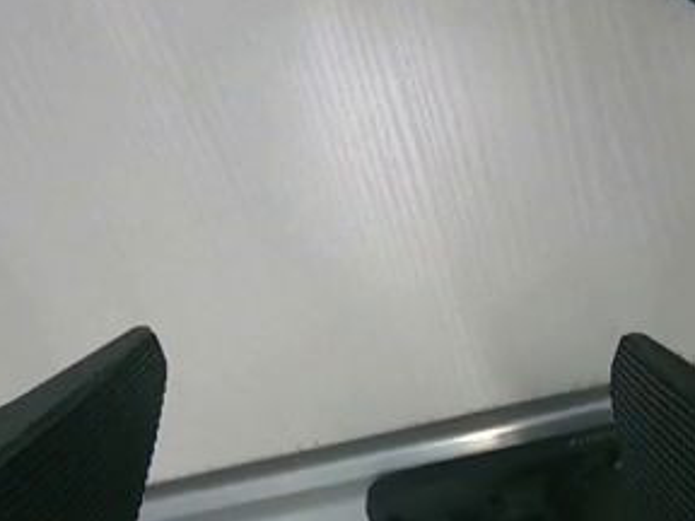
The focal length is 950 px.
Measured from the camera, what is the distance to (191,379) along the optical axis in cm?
35.9

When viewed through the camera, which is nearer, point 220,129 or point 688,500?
point 688,500

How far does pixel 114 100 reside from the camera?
1.015 feet

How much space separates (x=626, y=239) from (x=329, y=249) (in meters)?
0.10

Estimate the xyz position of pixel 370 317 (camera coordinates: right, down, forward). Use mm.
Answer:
(9, 20, 341)

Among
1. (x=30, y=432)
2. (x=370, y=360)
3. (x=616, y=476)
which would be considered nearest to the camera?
(x=30, y=432)

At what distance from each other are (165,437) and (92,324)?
2.17 inches

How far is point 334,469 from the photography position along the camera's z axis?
37.2cm

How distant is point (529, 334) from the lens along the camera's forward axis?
34.0cm

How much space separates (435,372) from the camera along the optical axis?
1.149ft

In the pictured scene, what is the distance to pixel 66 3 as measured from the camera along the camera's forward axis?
29.6 centimetres

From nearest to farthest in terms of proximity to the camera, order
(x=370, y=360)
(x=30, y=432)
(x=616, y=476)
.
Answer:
1. (x=30, y=432)
2. (x=616, y=476)
3. (x=370, y=360)

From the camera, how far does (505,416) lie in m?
0.36

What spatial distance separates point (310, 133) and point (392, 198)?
0.04 metres

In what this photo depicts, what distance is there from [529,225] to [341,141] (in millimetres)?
70

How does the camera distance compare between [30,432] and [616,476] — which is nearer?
[30,432]

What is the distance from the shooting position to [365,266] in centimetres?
33.2

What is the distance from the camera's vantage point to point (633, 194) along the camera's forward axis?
1.023ft

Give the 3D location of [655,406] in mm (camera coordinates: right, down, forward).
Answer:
(41, 19, 124)

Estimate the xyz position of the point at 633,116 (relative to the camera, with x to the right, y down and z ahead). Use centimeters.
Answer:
(9.3, -4.7, 29.9)

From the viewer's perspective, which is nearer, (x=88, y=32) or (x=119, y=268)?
(x=88, y=32)

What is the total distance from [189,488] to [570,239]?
0.18m

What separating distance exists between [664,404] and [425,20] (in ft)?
0.64
